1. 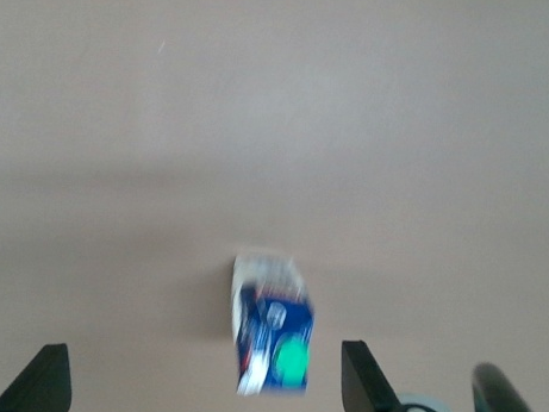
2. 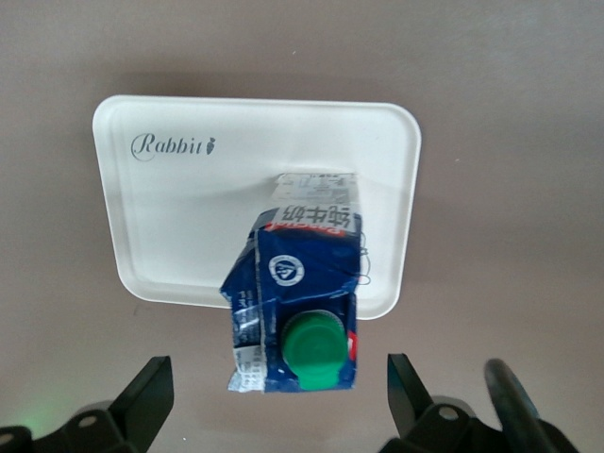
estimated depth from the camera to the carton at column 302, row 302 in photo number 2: 173 mm.
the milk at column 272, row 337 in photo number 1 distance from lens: 428 mm.
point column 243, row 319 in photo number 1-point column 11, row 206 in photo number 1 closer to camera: Point column 243, row 319 in photo number 1.
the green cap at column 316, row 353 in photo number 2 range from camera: 170 mm.
